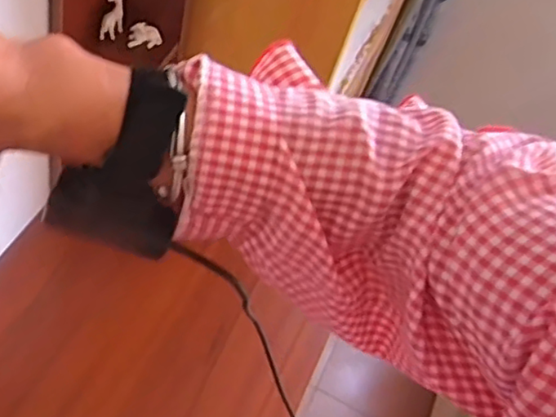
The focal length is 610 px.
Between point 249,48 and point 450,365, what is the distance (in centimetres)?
54.2

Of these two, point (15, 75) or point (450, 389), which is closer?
point (15, 75)

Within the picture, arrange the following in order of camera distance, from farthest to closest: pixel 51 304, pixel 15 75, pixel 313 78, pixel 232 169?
pixel 51 304
pixel 313 78
pixel 232 169
pixel 15 75

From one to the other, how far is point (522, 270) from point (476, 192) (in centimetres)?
4.4

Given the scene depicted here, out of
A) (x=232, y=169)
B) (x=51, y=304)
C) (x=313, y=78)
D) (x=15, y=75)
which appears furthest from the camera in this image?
(x=51, y=304)

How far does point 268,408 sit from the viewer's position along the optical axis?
721 mm

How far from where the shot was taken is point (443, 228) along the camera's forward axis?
29.8cm

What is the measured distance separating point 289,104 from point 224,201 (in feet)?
0.189

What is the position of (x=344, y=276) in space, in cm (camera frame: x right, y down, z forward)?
(3.3, 3.7, 34.9)

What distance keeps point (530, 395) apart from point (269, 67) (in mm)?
200

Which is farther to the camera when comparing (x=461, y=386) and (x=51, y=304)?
(x=51, y=304)

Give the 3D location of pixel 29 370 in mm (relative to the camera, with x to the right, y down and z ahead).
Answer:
(-303, 200, 702)

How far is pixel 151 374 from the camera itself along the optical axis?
2.404 feet

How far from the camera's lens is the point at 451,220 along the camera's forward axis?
11.71 inches

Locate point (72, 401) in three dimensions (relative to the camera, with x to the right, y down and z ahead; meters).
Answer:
(-0.243, 0.231, 0.689)

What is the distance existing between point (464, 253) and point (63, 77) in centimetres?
19.6

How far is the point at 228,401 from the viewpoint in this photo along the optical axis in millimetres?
727

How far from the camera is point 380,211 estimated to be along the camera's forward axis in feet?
1.018

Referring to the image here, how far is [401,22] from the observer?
5.407 ft

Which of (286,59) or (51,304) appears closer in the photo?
(286,59)

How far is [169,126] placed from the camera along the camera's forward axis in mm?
295

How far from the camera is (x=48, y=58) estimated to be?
28.2 cm

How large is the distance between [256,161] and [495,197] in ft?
0.336
